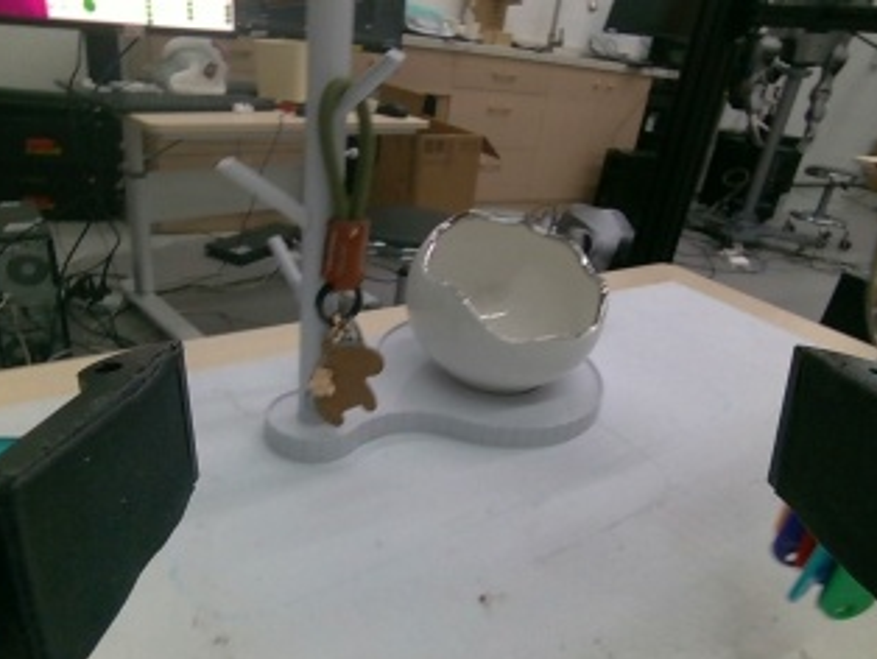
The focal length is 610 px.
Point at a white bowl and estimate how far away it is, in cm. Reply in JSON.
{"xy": [506, 291], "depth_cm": 46.2}
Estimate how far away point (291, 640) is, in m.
0.248
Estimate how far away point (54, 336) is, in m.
1.532
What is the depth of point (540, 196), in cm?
346.0
